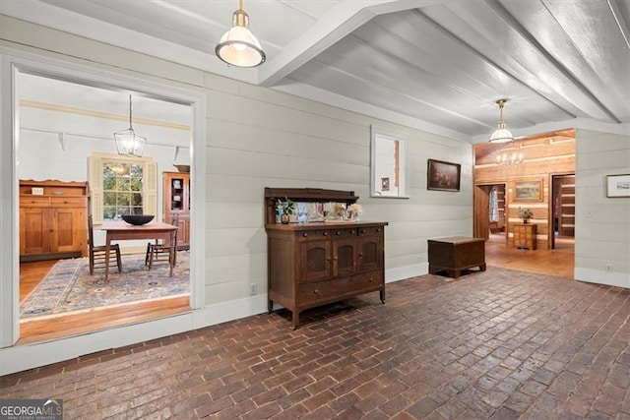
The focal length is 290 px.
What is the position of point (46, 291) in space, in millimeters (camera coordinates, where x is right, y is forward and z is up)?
(-3458, 3709, -1053)

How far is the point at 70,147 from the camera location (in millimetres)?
6164

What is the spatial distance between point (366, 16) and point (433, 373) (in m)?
2.72

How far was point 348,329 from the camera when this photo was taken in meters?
2.95

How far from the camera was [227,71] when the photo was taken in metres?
3.13

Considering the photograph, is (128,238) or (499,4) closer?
(499,4)

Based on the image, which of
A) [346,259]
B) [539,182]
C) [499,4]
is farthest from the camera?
[539,182]

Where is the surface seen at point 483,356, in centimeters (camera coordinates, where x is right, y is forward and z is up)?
(141, 240, -122)

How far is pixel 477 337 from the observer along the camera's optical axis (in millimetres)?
2742

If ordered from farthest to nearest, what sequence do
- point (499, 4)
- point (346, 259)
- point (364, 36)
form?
1. point (346, 259)
2. point (364, 36)
3. point (499, 4)

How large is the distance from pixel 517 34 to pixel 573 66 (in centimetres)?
109

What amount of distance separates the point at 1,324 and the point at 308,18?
340 centimetres

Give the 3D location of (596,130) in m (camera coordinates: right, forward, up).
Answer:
(4.62, 4.73, 1.31)

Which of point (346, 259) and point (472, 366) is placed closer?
point (472, 366)

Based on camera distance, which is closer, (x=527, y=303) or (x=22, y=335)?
(x=22, y=335)

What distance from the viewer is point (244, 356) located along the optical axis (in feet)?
7.91

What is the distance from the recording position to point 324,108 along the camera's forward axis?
12.9 feet

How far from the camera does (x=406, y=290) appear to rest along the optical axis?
4273mm

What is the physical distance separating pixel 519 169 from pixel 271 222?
9121mm

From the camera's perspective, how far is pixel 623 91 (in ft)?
11.7

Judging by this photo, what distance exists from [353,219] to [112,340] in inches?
112

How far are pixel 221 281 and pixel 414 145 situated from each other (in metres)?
4.00

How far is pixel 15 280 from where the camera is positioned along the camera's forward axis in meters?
2.25
